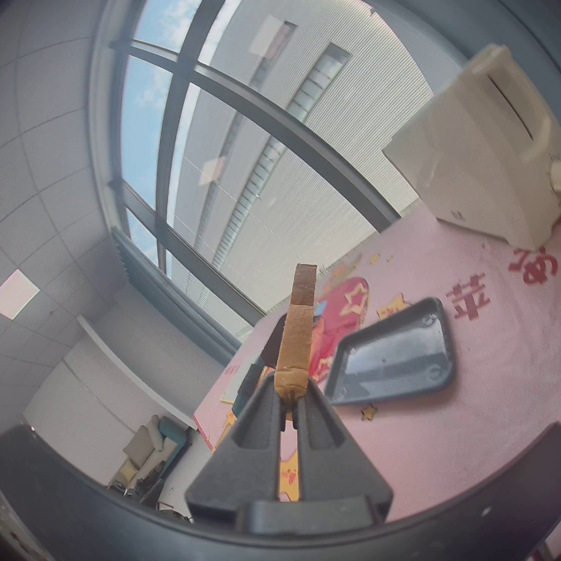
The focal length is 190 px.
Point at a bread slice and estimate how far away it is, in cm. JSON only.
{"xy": [296, 331], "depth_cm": 8.7}
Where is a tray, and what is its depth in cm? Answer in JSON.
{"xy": [396, 353], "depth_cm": 18.8}
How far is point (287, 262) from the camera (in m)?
1.25
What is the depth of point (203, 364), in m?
3.24
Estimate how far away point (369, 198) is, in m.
0.71
